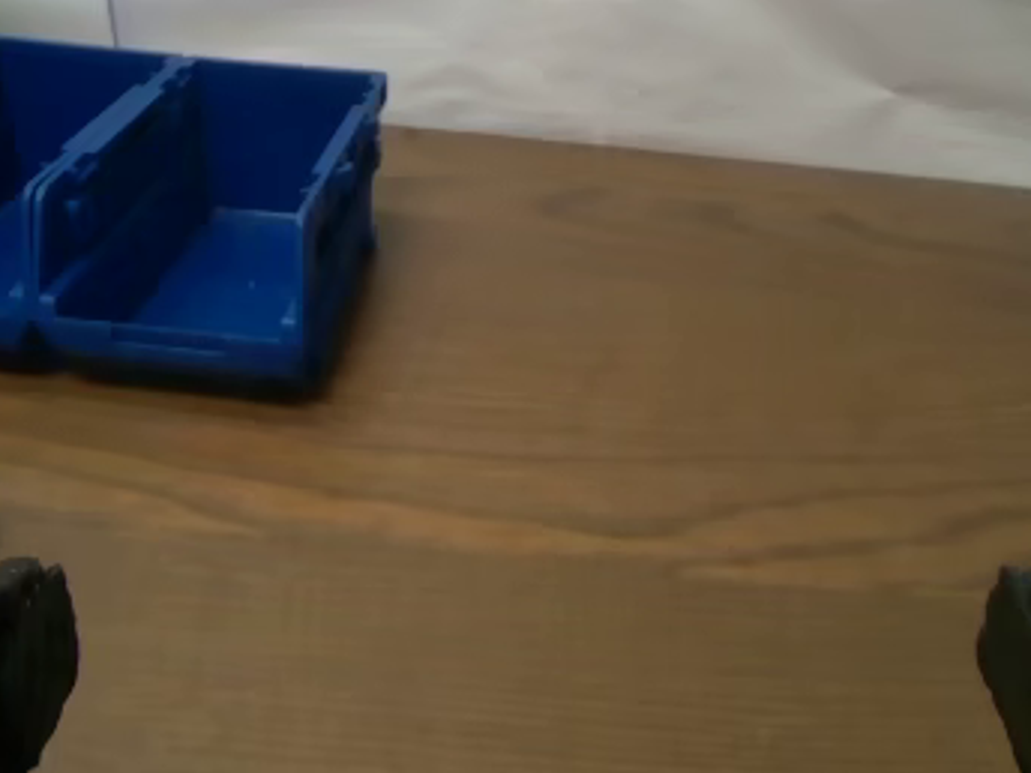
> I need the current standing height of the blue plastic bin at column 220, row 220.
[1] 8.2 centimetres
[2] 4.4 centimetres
1
